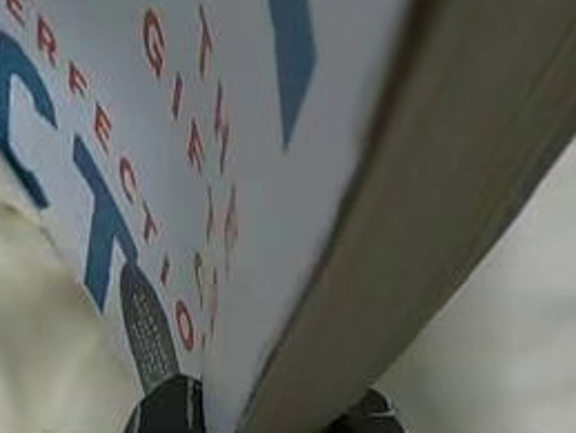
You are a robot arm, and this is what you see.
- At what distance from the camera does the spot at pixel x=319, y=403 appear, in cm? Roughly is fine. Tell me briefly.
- 8 centimetres.
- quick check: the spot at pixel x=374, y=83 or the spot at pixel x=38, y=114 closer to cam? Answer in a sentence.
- The spot at pixel x=374, y=83 is in front.
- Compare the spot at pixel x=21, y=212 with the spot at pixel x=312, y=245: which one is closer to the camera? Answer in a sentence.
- The spot at pixel x=312, y=245 is the nearer one.
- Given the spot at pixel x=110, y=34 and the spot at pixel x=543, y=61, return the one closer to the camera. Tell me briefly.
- Looks like the spot at pixel x=543, y=61.
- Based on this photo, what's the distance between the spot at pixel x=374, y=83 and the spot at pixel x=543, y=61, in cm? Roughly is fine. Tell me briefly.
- About 1 centimetre.
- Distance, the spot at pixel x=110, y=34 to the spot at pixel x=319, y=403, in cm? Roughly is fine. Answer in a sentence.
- I'd say 5 centimetres.
